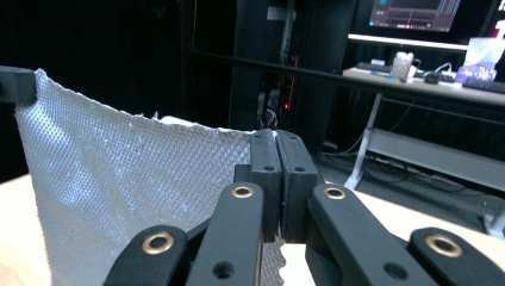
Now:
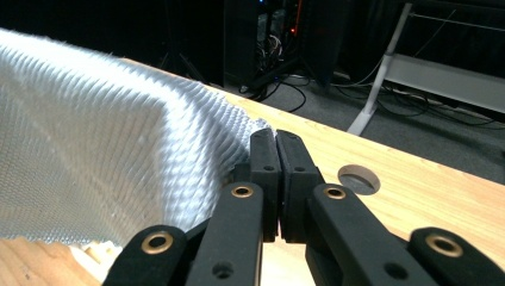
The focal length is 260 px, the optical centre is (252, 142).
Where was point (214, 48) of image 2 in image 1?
[220, 119]
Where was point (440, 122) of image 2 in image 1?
[420, 188]
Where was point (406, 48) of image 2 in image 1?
[383, 124]
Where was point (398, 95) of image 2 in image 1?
[381, 164]
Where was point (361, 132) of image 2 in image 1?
hidden
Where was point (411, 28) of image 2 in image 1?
[384, 109]
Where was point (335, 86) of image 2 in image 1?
[325, 154]
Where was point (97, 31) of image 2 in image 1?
[123, 102]
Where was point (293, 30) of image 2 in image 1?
[286, 106]
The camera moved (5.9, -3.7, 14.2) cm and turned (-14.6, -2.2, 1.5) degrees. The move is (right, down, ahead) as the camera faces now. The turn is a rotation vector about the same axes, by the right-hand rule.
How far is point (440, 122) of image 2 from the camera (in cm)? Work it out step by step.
In image 1: (420, 188)
Lens distortion: small
Without the rotation = (420, 188) rotated by (14.6, 2.2, -1.5) degrees = (433, 117)
Disparity in x = 433 - 440 = -7 px, too small to triangulate
Depth by eye ~ 150.2 cm
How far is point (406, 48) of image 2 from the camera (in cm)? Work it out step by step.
In image 1: (383, 124)
Lens distortion: small
Without the rotation = (383, 124) rotated by (14.6, 2.2, -1.5) degrees = (402, 50)
Disparity in x = 402 - 406 = -4 px, too small to triangulate
Depth by eye ~ 147.7 cm
